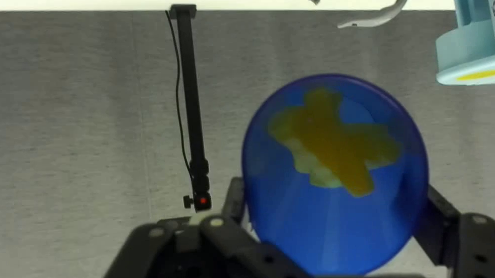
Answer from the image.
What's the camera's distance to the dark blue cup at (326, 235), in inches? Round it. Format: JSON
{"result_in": 6}
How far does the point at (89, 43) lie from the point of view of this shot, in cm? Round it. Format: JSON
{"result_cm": 102}
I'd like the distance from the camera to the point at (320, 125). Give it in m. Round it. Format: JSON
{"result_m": 0.15}
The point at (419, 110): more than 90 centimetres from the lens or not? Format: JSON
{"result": true}
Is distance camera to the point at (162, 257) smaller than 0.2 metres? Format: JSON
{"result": true}
